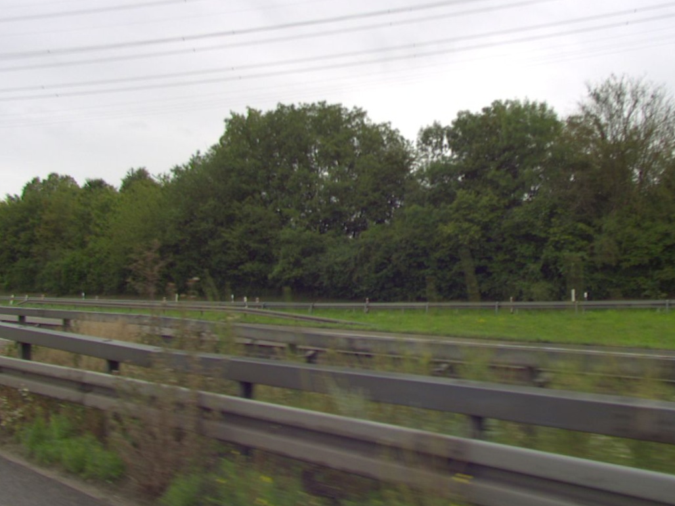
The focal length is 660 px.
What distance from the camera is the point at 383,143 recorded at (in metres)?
60.4

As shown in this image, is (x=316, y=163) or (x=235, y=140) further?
(x=235, y=140)

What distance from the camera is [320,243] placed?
5608 cm

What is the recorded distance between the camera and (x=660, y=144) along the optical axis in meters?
40.5

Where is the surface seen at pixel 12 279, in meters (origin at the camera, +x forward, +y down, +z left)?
(79.96, 3.10, 38.96)

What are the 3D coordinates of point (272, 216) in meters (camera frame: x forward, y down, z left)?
(56.49, -2.99, 5.57)

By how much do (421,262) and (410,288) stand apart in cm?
218

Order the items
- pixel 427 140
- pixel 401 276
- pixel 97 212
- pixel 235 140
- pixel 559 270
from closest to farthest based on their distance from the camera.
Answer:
1. pixel 559 270
2. pixel 401 276
3. pixel 427 140
4. pixel 235 140
5. pixel 97 212

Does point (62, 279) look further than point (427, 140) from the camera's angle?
Yes

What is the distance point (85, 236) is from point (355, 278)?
3904 centimetres

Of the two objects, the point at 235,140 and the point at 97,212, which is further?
the point at 97,212

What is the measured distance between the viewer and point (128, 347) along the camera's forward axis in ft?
28.1

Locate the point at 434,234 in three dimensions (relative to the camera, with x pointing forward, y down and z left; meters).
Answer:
(47.78, -1.31, -7.08)

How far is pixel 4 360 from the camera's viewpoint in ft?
29.2

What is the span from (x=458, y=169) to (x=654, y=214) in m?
14.3

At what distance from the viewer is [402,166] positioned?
57067 mm

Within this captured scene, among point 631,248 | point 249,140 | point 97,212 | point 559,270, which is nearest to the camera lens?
point 631,248

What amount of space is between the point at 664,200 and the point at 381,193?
22940mm

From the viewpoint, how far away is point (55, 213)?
80066 mm

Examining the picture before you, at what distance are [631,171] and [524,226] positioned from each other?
726 cm

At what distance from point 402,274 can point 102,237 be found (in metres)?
40.1

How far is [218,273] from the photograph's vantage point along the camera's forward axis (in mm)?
61062

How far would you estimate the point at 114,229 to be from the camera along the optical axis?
6896 cm
